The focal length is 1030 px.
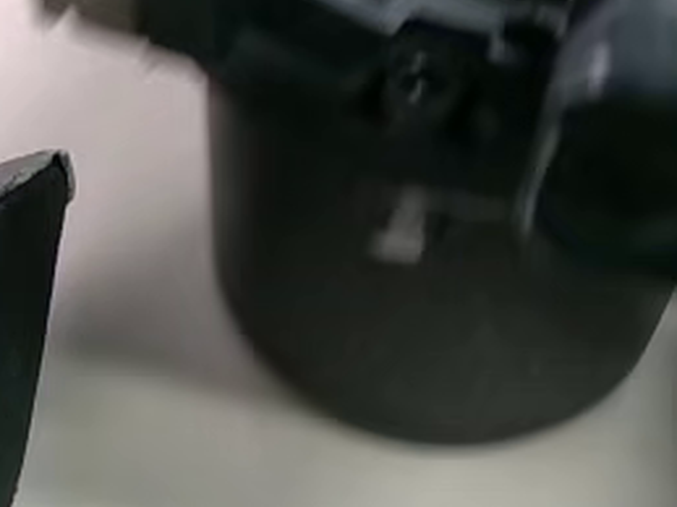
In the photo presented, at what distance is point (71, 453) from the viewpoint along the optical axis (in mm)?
98

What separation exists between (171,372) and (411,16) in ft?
0.183

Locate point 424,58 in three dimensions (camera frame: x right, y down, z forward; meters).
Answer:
(0.005, -0.011, 0.059)

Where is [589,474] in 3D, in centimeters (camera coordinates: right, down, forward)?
(2.3, 2.0, 10.0)

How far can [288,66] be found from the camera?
2.40 inches

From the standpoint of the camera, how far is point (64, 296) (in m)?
0.109

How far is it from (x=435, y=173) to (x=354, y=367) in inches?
1.34

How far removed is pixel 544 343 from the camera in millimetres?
88

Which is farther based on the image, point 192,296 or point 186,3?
point 192,296

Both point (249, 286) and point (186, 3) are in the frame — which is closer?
point (186, 3)

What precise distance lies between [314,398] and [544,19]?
2.06 inches

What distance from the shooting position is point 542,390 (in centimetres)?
9.4

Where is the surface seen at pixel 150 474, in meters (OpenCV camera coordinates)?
(-0.017, 0.020, 0.098)

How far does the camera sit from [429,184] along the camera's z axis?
0.065 meters

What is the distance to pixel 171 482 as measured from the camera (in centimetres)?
9.7

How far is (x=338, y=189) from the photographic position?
0.249ft

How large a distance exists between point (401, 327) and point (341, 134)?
27 mm

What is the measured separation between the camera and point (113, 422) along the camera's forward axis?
10.1 centimetres
